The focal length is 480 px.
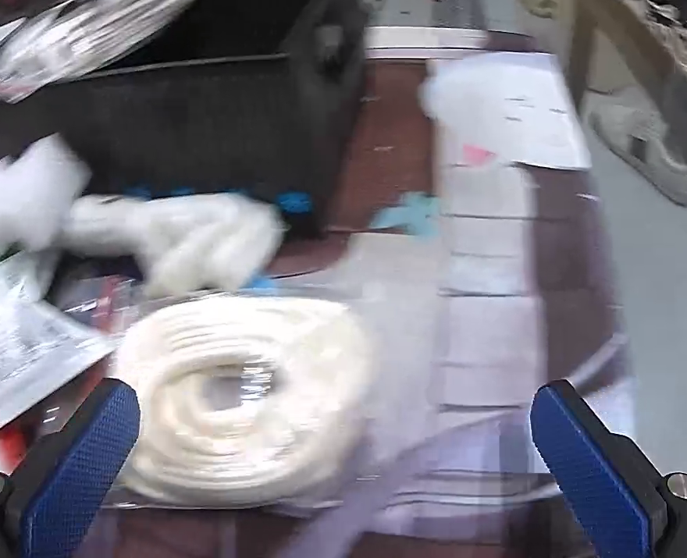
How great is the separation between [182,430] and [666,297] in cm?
16.9

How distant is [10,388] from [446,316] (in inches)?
5.63

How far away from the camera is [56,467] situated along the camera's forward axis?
71 mm

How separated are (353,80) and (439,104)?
52 millimetres

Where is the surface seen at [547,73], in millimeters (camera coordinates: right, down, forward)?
(116, -115, 236)

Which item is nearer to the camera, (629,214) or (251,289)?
(251,289)

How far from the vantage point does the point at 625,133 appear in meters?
0.207

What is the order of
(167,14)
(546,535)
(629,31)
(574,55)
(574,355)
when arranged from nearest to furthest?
1. (546,535)
2. (574,355)
3. (167,14)
4. (574,55)
5. (629,31)

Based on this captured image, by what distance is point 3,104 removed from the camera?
147 millimetres

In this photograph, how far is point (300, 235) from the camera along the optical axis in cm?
17.7

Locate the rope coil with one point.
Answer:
[251, 414]

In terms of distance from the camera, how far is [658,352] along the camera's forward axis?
0.137 meters

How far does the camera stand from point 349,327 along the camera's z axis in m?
0.132

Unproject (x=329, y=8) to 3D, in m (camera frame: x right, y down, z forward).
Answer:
(-0.005, -0.095, 0.150)

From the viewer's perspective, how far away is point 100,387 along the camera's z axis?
0.101 m

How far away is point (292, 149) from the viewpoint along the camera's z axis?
5.68 inches

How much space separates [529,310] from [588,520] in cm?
8.4

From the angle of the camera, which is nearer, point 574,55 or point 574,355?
point 574,355
